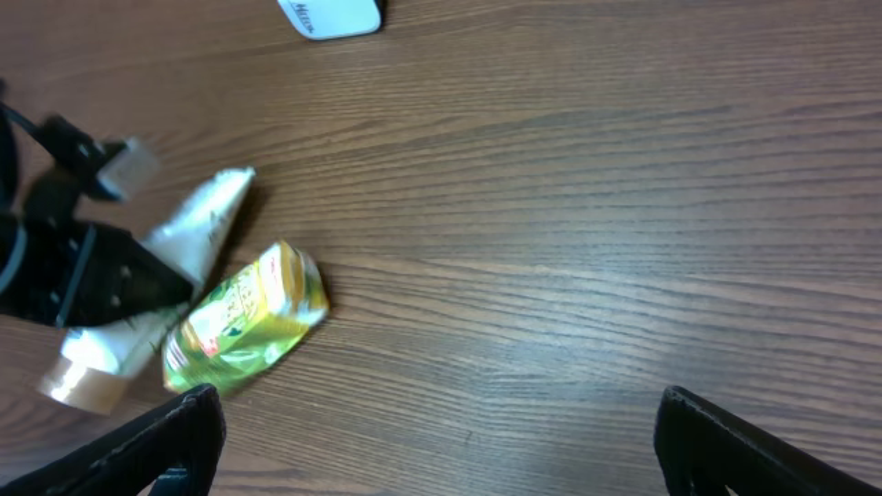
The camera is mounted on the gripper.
The forward offset of the tube from the gripper's fingertips along the gripper's pointing direction is 0.183 meters.
